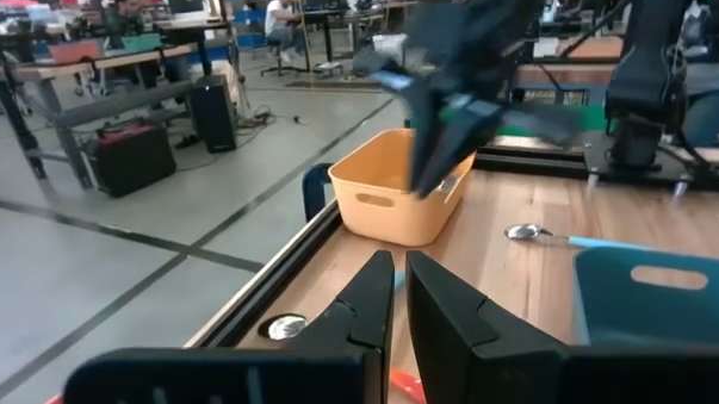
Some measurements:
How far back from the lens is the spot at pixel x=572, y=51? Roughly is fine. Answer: 1.55 m, roughly.
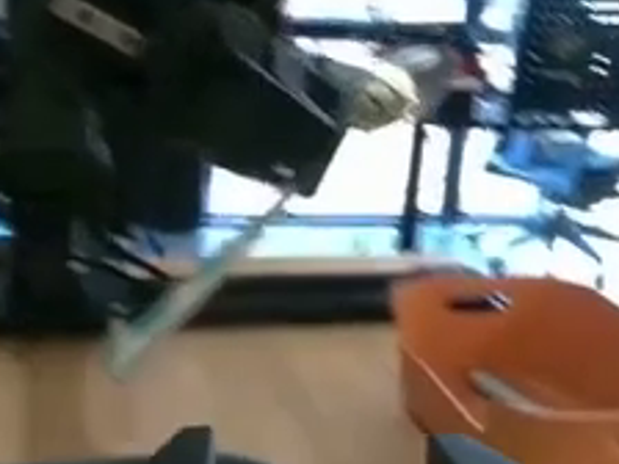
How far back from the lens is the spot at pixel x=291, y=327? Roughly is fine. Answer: 0.73 m, roughly.
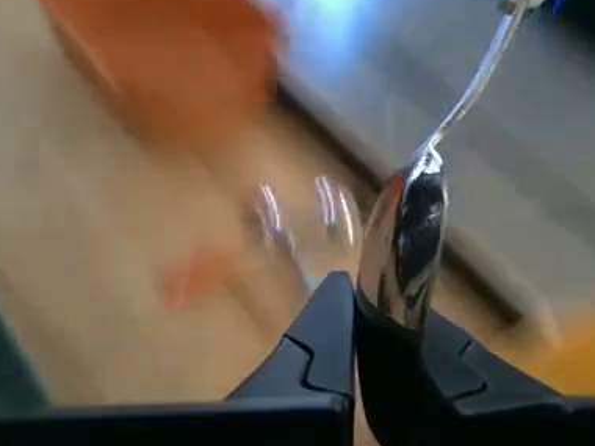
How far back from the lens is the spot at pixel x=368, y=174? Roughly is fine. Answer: 0.40 m, roughly.
